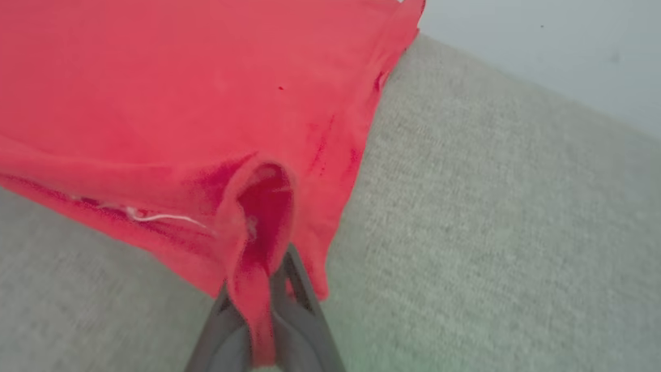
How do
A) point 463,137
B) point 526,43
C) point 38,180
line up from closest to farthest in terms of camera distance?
point 38,180 < point 463,137 < point 526,43

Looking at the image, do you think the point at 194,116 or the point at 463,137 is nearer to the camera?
the point at 194,116

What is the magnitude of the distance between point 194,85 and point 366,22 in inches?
4.02

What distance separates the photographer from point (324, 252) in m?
0.137

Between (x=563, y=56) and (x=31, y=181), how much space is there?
0.431 metres

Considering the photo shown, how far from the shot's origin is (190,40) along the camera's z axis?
179mm

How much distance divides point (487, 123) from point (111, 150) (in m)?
0.171

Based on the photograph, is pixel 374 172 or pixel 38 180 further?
pixel 374 172

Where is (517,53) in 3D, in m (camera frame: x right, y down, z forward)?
(0.173, -0.125, 0.406)

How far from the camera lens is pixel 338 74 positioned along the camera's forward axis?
0.187 m

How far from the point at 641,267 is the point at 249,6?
21.0 centimetres

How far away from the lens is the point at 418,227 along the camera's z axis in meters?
0.155

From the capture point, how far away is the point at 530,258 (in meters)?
0.163

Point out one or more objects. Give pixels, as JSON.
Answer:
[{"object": "red hem", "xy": [262, 213]}]

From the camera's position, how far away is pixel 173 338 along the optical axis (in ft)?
0.358

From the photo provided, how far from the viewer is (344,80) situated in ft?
0.606

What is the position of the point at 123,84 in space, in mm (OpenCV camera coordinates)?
(-85, -42, 152)

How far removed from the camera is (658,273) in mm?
181
